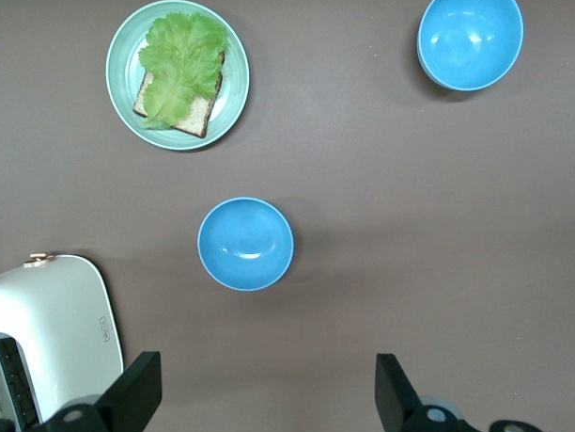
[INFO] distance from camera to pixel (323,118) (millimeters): 535
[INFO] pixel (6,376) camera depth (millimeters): 448
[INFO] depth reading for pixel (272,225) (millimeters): 540
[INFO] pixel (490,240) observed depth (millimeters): 553
